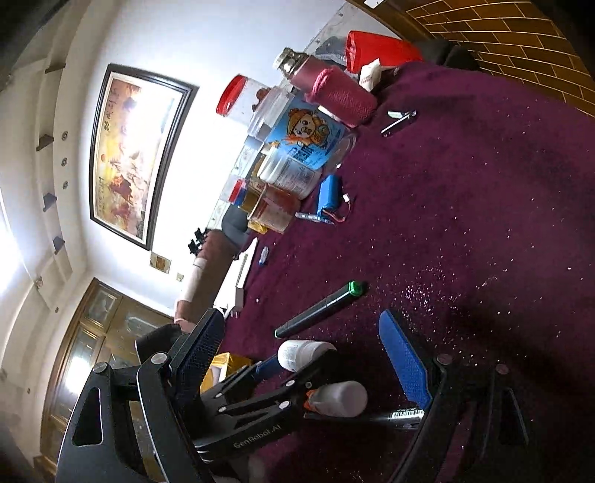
**Find the real distance, not the image one, between the point at (172, 304) and the point at (314, 334).**
They're about 3400 millimetres apart.

**Depth to the point at (314, 334), please.**
Looks like 233 millimetres.

**Guess how far the point at (197, 81) is from the lens.**
Looks like 1206 millimetres.

**Let me know how far beyond the point at (261, 327) the point at (143, 92) sits along the viewing direction.**
The point at (143, 92) is farther by 795 millimetres.

